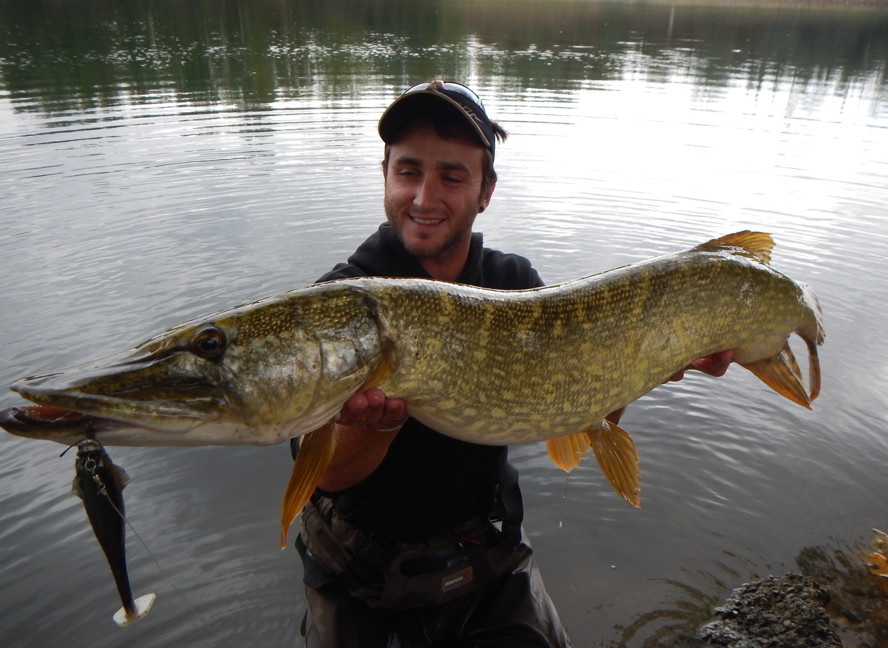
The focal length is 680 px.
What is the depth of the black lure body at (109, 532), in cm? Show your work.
Endpoints: (84, 440), (142, 617)
True size: about 14.6 cm
Size in the image = sqrt((142 - 84)^2 + (617 - 440)^2) = 186 px
Depth = focal length * true size / size in the image = 680 * 14.6 / 186 = 53.4 cm
